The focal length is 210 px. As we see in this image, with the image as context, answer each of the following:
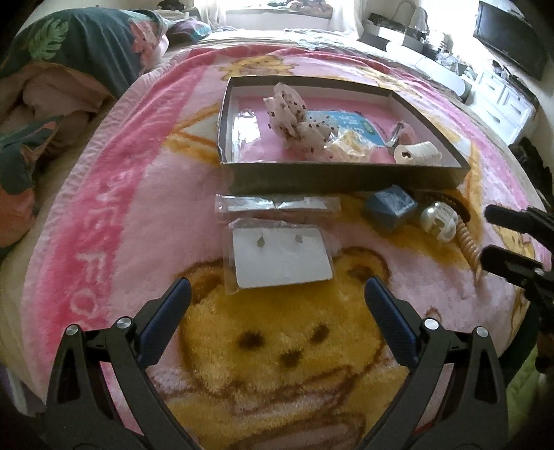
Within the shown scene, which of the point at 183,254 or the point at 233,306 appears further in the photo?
the point at 183,254

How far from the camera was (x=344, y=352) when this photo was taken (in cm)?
11.1

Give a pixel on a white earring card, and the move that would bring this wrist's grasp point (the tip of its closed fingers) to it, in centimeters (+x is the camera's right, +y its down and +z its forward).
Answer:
[282,258], offset (0.4, -1.1, 0.4)

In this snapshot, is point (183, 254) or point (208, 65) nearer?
point (183, 254)

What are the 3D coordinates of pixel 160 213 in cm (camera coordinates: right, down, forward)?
(-10.2, -0.7, 16.9)

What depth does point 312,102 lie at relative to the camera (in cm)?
30.0

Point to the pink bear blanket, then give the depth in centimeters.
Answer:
(114, 214), 16.6 centimeters

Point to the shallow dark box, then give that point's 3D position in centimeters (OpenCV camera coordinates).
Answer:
[346,177], at (5.8, -3.7, 17.0)

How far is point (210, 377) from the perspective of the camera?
9.7cm

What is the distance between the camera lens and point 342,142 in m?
0.201

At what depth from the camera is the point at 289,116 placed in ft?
0.656

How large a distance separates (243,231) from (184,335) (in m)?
0.079

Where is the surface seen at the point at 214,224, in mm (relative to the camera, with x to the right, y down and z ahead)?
(-49, 3, 163)

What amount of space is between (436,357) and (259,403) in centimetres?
9.9

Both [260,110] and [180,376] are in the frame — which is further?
[260,110]

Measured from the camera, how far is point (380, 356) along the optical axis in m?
0.107

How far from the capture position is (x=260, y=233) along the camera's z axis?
0.139 metres

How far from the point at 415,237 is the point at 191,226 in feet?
0.632

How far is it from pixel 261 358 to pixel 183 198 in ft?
0.473

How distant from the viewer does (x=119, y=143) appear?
0.775 ft
